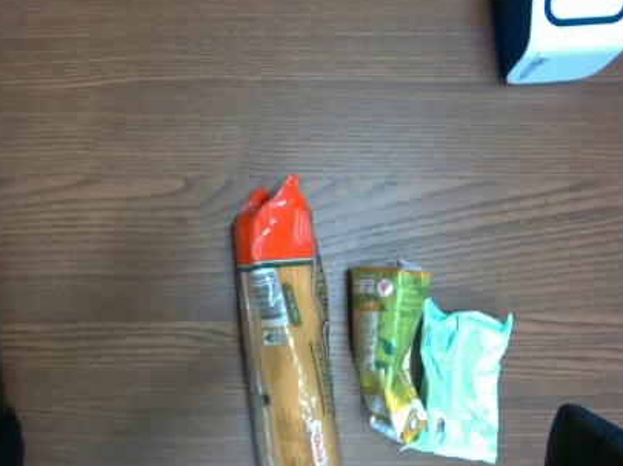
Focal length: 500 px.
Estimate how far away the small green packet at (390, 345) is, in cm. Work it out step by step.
Real span ≈ 13.0 cm
Endpoints: (390, 266), (390, 437)
Span in pixels = 437 − 266 = 171 px
Depth = focal length × real span ÷ span in pixels = 500 × 13.0 ÷ 171 = 38.0 cm
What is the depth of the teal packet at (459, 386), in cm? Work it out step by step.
Real span ≈ 11.9 cm
Endpoints: (450, 456), (469, 311)
Span in pixels = √((469 − 450)² + (456 − 311)²) = 146 px
Depth = focal length × real span ÷ span in pixels = 500 × 11.9 ÷ 146 = 40.8 cm
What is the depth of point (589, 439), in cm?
7.7
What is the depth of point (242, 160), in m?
0.44
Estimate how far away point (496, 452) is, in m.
0.41
